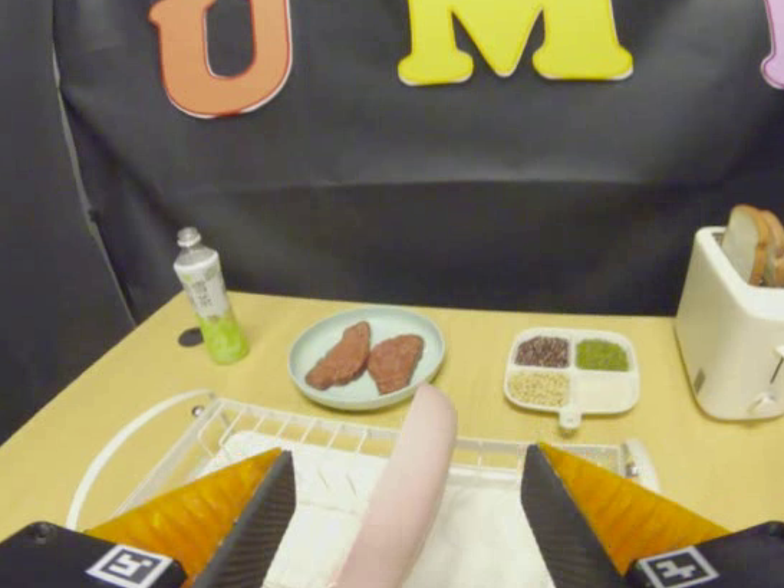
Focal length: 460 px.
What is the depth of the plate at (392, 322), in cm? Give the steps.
Real size ≈ 20.2 cm
Edges: (289, 358), (442, 358)
Apparent size = 442 − 289 = 153 px
Depth = focal length × real size / apparent size = 460 × 20.2 / 153 = 60.7 cm
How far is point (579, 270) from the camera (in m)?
0.73
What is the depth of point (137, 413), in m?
0.49
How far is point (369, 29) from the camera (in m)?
0.61
